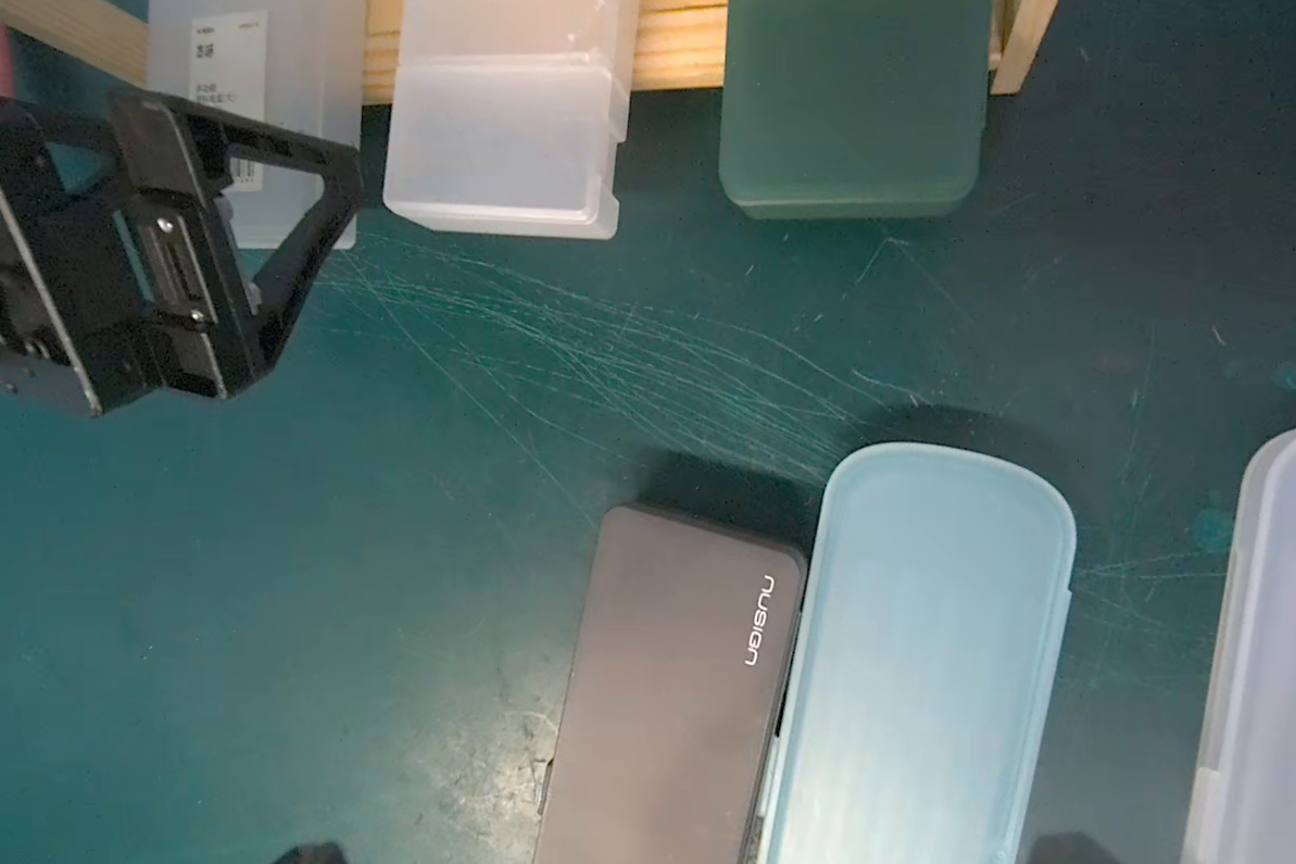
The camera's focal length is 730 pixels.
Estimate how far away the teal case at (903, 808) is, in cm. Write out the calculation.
Physical size ≈ 7.6 cm
Edge pixels: (769, 781), (1020, 833)
Apparent size = √((1020 - 769)² + (833 - 781)²) = 256 px
Depth = focal length × physical size / apparent size = 730 × 7.6 / 256 = 21.7 cm
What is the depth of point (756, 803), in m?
0.24
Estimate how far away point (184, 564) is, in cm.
31.5
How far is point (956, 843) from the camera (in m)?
0.22
